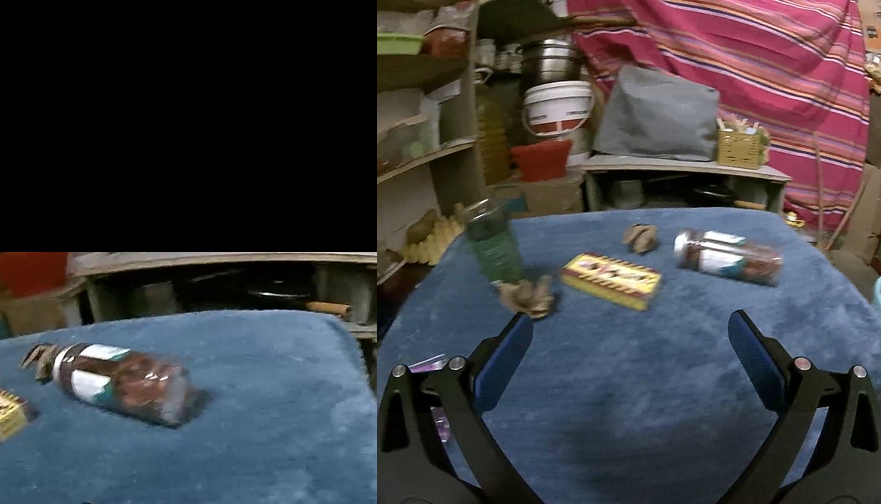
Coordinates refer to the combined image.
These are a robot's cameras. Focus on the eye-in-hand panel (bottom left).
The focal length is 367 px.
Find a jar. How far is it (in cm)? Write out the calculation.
Position in the image: (122, 384)
Edges: (100, 408), (118, 347)
Span in the image = √((118 − 100)² + (408 − 347)²) = 64 px
Physical span ≈ 5.7 cm
Distance from the camera = focal length × physical span / span in the image = 367 × 5.7 / 64 = 32.7 cm
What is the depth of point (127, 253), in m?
0.935
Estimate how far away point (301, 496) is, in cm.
22.5
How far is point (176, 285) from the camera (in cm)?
93.5
